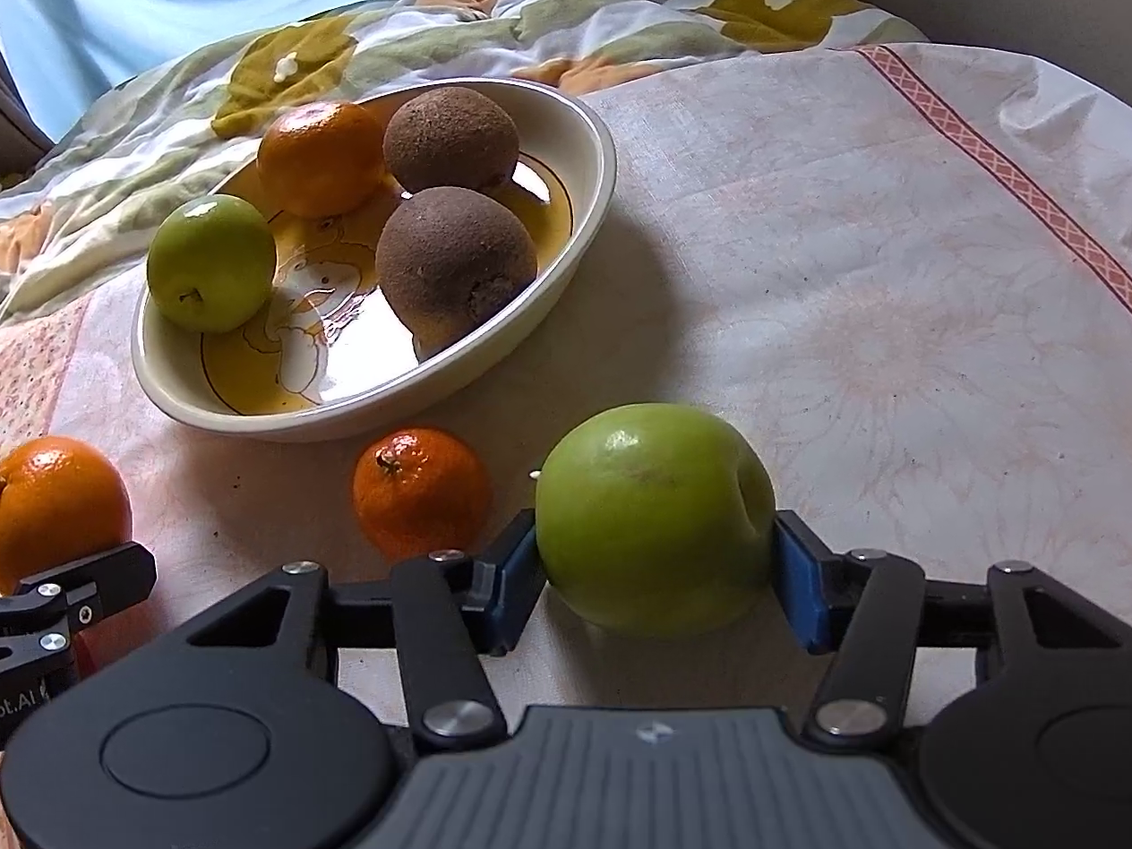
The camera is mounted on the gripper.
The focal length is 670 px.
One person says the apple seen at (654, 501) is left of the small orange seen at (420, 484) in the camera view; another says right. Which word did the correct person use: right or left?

right

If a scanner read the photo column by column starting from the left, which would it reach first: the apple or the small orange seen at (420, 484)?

the small orange

